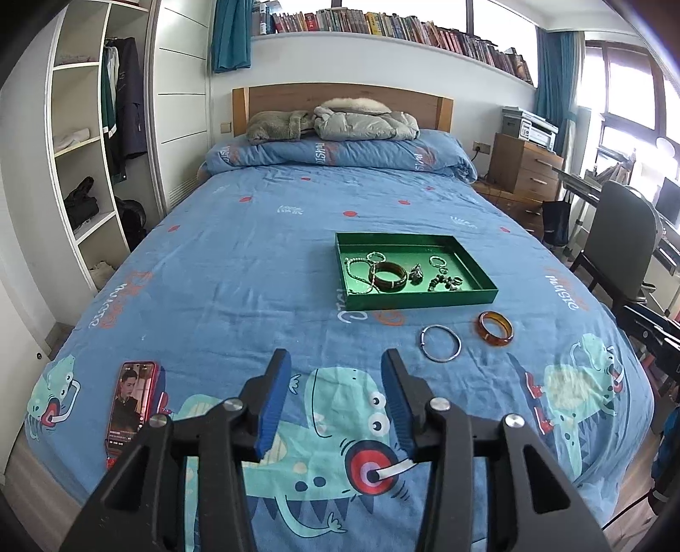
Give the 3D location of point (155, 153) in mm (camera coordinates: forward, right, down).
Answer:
(1003, -957, -701)

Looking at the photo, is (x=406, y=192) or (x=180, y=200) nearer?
(x=406, y=192)

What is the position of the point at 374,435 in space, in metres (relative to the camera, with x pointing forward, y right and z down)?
(0.273, 0.045, 0.177)

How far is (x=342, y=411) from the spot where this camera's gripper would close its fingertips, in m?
0.20

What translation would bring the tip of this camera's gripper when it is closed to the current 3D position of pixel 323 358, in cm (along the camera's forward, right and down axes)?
(22.3, -1.8, 6.6)

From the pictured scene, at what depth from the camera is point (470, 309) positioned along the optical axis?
43.5 cm

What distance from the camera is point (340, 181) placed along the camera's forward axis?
1.04 meters

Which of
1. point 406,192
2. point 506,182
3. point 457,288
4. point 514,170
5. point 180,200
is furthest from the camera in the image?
point 506,182

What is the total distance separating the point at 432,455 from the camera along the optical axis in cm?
6.5

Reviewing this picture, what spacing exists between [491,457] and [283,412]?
0.898 ft

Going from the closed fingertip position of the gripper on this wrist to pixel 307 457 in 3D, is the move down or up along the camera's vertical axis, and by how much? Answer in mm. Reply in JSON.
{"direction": "down", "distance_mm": 160}

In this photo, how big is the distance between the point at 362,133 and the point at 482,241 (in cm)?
89.2

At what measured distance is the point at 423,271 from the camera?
524mm

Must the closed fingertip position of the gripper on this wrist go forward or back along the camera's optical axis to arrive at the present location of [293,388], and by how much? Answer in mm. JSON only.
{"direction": "forward", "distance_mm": 187}

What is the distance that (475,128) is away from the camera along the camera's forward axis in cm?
156.5

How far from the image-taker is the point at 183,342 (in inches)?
14.22

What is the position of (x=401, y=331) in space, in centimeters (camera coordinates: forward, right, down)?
(39.4, 10.1, 7.1)

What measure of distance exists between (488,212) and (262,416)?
1121mm

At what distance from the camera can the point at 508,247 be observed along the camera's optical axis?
26.24 inches

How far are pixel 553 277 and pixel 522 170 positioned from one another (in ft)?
4.47

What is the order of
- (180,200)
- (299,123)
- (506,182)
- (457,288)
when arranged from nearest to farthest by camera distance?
(457,288) < (299,123) < (180,200) < (506,182)

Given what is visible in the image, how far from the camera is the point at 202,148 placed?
1.50 m

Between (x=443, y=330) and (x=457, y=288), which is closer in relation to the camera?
(x=443, y=330)

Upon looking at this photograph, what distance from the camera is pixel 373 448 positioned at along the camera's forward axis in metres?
0.26

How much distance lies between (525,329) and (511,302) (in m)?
0.08

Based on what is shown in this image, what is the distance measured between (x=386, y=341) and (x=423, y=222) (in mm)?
490
